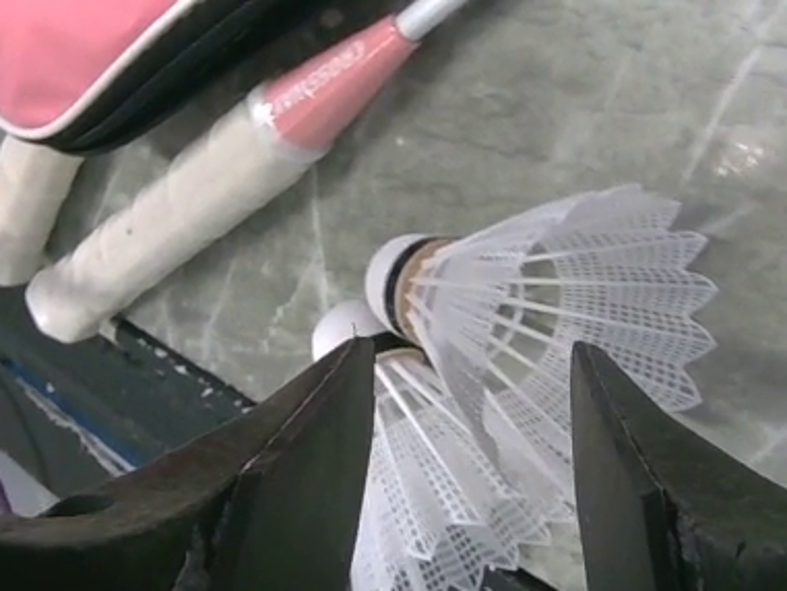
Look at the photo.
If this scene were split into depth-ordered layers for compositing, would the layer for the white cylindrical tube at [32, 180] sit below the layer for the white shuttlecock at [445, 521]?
Yes.
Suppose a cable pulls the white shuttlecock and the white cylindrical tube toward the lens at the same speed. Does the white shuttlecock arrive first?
Yes.
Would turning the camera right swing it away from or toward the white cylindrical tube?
Away from.
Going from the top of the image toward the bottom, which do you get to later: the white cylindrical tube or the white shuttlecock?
The white shuttlecock.
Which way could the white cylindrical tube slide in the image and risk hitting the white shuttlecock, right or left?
Right.
